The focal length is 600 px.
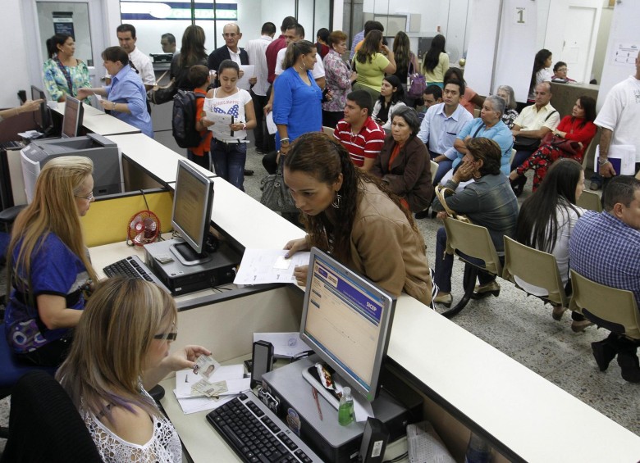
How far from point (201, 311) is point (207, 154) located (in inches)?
143

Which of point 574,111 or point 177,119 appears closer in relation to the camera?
point 177,119

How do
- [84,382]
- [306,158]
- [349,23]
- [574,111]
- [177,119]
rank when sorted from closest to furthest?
[84,382], [306,158], [177,119], [574,111], [349,23]

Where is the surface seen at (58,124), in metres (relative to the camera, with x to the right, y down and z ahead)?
(-2.38, -0.98, 5.42)

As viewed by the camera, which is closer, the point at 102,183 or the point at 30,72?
the point at 102,183

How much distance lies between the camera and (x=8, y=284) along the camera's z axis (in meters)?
2.33

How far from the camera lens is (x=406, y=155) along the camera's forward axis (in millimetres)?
4473

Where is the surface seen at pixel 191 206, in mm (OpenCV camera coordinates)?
(-607, -120, 2814)

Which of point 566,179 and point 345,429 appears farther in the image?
point 566,179

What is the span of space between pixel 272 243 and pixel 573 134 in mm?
4815

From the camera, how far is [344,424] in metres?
1.72

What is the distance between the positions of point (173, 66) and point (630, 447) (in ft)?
20.6

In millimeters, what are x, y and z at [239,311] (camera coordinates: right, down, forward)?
(-302, 301, 2227)

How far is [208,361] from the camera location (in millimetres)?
2057

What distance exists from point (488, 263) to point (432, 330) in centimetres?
193

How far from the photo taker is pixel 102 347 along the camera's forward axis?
5.00 feet

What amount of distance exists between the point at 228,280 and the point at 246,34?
7.53 metres

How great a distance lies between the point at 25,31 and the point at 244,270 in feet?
19.5

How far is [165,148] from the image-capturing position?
13.5ft

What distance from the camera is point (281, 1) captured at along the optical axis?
32.0ft

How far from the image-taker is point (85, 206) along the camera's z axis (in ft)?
8.16

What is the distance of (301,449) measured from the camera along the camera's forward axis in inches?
67.9

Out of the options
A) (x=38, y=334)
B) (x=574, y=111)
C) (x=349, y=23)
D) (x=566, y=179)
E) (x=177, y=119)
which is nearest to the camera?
(x=38, y=334)
